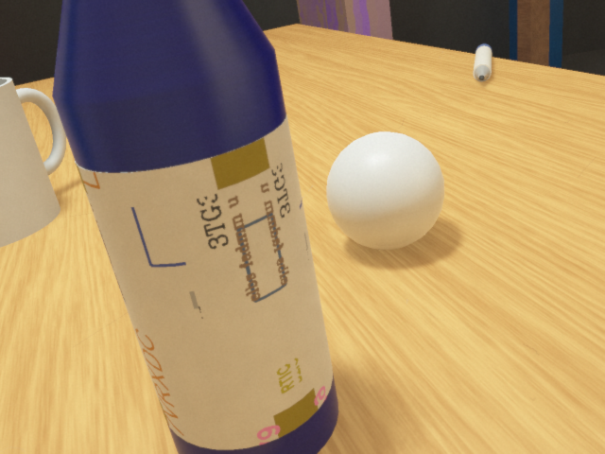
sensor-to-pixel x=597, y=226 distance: 11.0 inches
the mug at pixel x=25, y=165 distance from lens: 15.0 inches
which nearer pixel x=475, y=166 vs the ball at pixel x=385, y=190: the ball at pixel x=385, y=190
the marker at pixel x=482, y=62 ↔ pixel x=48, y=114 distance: 14.8 inches
